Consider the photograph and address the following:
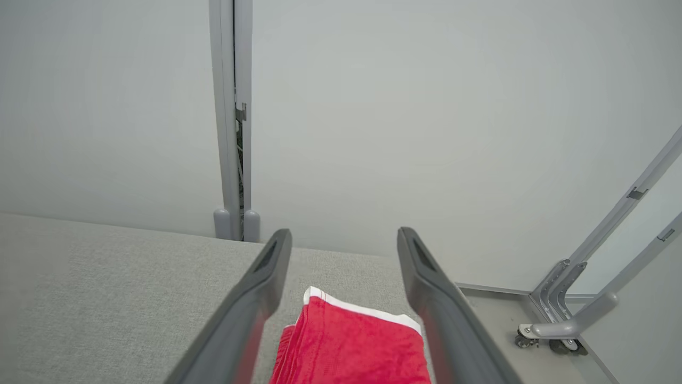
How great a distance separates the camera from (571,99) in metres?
0.530

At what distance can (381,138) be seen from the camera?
57.3 centimetres

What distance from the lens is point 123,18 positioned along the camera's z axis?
42.7cm

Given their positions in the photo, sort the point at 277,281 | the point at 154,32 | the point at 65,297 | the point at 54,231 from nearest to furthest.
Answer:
the point at 277,281 → the point at 65,297 → the point at 54,231 → the point at 154,32

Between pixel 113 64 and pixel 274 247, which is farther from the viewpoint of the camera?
pixel 113 64

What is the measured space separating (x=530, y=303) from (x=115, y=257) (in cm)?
110.6

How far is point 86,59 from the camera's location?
0.454 m

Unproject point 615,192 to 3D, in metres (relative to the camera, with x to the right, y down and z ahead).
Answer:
(0.718, -0.055, 0.657)

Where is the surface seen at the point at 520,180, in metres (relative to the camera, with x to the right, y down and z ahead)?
(0.441, -0.080, 0.635)

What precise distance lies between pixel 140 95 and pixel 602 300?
1.206m

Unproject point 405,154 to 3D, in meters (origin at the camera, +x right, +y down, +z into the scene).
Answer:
(0.147, -0.132, 0.595)

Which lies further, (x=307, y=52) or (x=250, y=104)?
(x=250, y=104)

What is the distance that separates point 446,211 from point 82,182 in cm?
88.0

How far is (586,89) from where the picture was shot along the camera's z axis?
1.703ft

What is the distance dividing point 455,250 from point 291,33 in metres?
0.670

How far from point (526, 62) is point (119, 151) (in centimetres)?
85.2

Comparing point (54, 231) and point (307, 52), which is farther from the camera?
point (307, 52)

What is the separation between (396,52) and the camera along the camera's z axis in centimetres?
48.3

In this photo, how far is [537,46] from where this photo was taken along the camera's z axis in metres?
0.477

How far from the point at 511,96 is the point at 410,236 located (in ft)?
1.942

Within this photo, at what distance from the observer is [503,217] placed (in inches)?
27.39

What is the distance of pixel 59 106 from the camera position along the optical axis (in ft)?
1.621

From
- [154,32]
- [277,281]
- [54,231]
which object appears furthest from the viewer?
[154,32]
